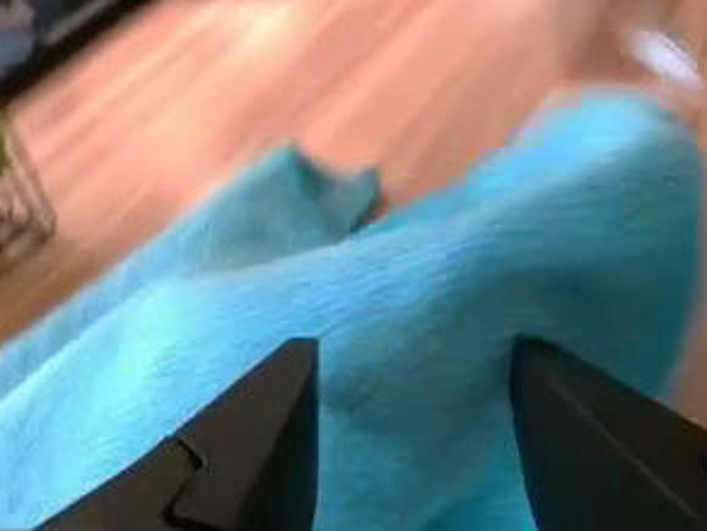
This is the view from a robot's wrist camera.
point (1, 317) range from camera:
31.4 centimetres.
point (570, 254) distance from point (493, 39):
26.3 centimetres.
point (107, 143) farther than point (266, 126) by:
5.9 centimetres.
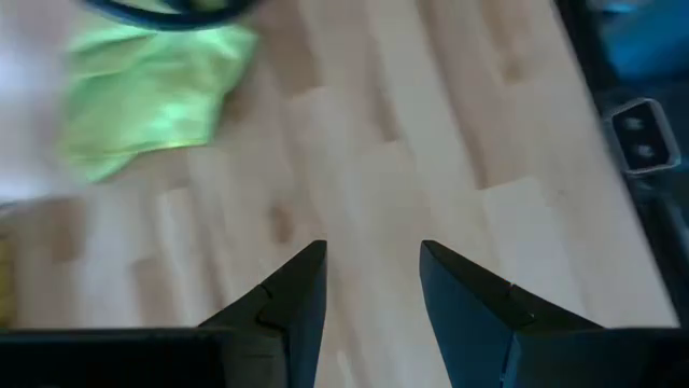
point (266, 71) range from camera:
29.8 centimetres.
point (315, 84) distance from point (657, 277):
28.4 centimetres.
